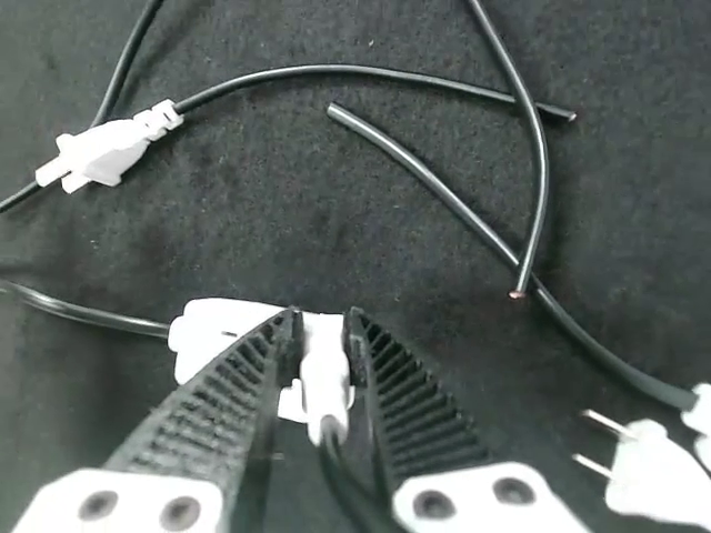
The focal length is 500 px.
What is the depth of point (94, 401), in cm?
18.7
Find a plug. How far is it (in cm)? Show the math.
Pixel: (97, 154)
Opposite edges: (36, 177), (163, 135)
Apparent size = √((163 − 36)² + (177 − 135)²) = 134 px
Physical size ≈ 4.7 cm
Distance = focal length × physical size / apparent size = 500 × 4.7 / 134 = 17.5 cm
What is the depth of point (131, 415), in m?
0.18
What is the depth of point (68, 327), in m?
0.19
